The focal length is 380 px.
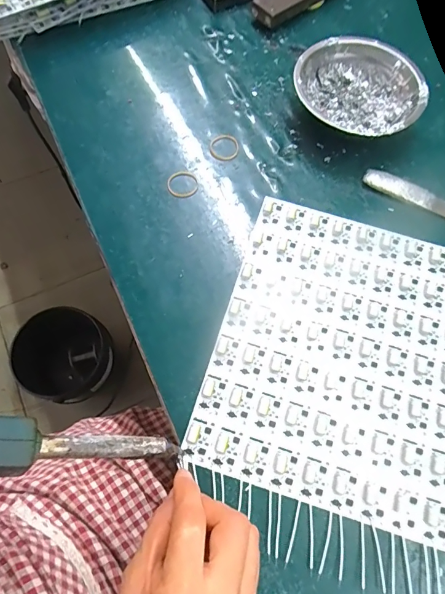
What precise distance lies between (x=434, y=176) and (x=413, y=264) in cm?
10.9

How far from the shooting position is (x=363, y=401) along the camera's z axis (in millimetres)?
303

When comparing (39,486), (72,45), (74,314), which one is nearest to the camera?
(39,486)

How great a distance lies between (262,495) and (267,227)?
8.83 inches

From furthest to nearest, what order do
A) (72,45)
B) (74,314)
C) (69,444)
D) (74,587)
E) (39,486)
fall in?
(74,314), (72,45), (39,486), (74,587), (69,444)

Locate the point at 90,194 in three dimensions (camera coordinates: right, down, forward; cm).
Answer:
(-12.5, -9.7, 36.4)

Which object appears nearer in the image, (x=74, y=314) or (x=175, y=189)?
(x=175, y=189)

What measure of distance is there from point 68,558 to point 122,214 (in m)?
0.283

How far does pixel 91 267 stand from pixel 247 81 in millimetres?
811

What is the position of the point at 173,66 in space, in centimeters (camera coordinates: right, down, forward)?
(-5.5, -25.6, 42.6)

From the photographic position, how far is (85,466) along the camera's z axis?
358 mm

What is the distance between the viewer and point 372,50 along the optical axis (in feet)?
1.325

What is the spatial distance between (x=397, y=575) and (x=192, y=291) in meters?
0.255

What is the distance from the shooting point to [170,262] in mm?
342

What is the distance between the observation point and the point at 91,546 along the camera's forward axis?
0.305m

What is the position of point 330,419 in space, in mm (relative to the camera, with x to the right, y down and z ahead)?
(84, 95, 298)

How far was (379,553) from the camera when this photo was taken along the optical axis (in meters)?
0.268

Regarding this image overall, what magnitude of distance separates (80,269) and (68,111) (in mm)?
761

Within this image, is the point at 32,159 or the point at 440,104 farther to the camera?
the point at 32,159

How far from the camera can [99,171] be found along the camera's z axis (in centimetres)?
37.4

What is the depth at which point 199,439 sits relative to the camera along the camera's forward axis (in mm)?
289

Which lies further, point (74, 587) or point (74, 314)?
point (74, 314)

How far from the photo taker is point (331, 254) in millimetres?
350
